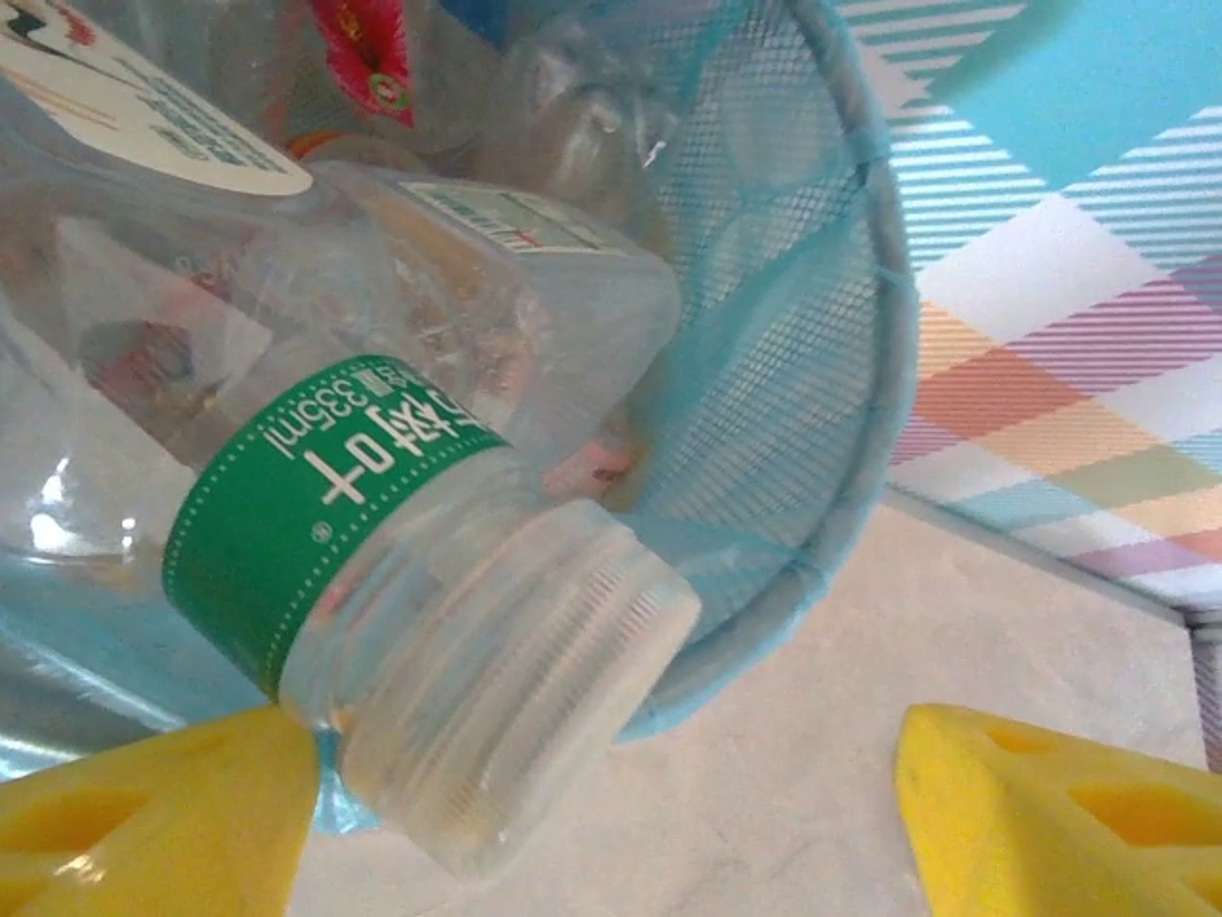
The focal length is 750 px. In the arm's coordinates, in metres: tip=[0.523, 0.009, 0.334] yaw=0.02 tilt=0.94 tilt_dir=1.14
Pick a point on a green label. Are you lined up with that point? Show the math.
Green label: at (333, 457)
Where the gripper would land if lowered vertically: (261, 747)
Offset right in the picture ≈ -0.036 m, after correcting for the viewing angle (in raw pixels, the point is right of the landing spot)
Offset up in the picture ≈ 0.034 m
Picture right, in the arm's axes = (cos(yaw), sin(yaw)) = (cos(0.02), sin(0.02)) = (1.000, 0.020)
Picture up, in the arm's axes = (-sin(yaw), cos(yaw)) = (-0.020, 1.000)
Move = offset right × picture right + offset up × picture up = -0.036 × (1.000, 0.020) + 0.034 × (-0.020, 1.000) = (-0.037, 0.033) m
New position = tip + move = (0.523, 0.009) + (-0.037, 0.033) = (0.486, 0.042) m
Distance to move = √((-0.037)² + 0.033²) = 0.050 m
Lined up (within 0.02 m)? 0.050 ≥ 0.02, so no
